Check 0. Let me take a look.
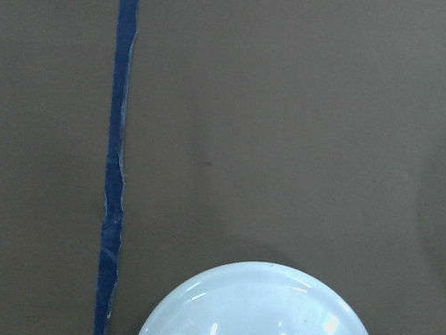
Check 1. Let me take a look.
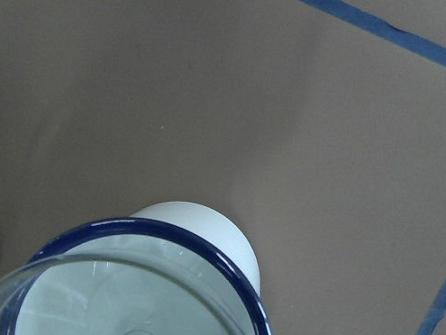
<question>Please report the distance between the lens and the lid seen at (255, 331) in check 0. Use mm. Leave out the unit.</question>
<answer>174</answer>
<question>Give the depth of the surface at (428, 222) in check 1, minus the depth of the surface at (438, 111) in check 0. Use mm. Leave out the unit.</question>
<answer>42</answer>
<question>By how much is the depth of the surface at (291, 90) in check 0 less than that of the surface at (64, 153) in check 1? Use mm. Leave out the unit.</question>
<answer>61</answer>
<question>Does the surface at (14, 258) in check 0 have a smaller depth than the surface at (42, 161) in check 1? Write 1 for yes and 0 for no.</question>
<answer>1</answer>
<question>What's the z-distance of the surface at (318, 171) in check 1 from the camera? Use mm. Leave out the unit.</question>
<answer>249</answer>
